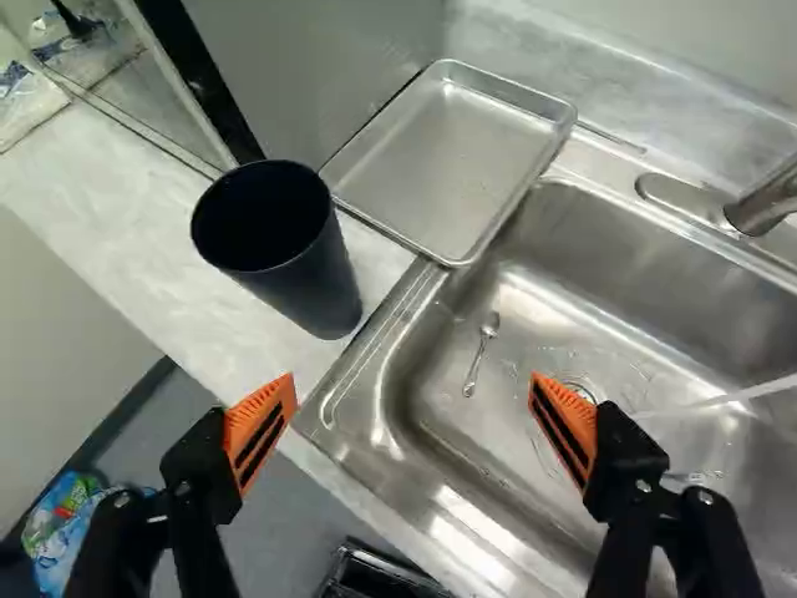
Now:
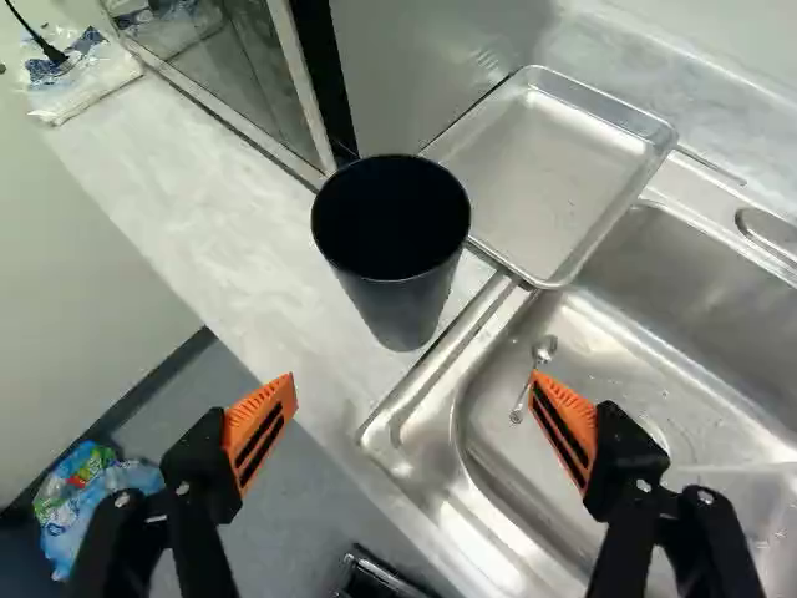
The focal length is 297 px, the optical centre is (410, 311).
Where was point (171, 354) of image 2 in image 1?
[144, 376]
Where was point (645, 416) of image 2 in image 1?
[588, 377]
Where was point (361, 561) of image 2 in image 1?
[355, 552]
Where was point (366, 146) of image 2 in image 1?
[273, 153]
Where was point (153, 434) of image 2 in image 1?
[136, 457]
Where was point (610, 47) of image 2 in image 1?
[509, 36]
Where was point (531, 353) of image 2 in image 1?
[477, 331]
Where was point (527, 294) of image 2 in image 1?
[446, 275]
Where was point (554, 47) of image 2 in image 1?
[462, 40]
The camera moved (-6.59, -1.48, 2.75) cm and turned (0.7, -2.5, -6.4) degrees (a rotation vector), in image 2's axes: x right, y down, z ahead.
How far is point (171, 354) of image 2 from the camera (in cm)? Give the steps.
Match in image 1: (144, 376)
Lens distortion: small
Corrected for the turn = (144, 376) rotated by (-0.7, 2.5, 6.4) degrees = (160, 349)
Disparity in x = 160 - 171 = -11 px
Pixels from centre = 160 - 410 = -250 px
Depth = (focal length · move right - pixels from centre · move ahead) / disparity = (297 · (-6.59) - (-250) · 2.75) / (-11) = (-1957.23 - (-687.5)) / (-11) = -1269.73 / (-11) = 115.4 cm
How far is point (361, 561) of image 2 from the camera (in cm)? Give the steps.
Match in image 1: (355, 552)
Lens distortion: small
Corrected for the turn = (355, 552) rotated by (-0.7, 2.5, 6.4) degrees = (341, 549)
Disparity in x = 341 - 361 = -20 px
Pixels from centre = 341 - 410 = -69 px
Depth = (focal length · move right - pixels from centre · move ahead) / disparity = (297 · (-6.59) - (-69) · 2.75) / (-20) = (-1957.23 - (-189.75)) / (-20) = -1767.48 / (-20) = 88.4 cm
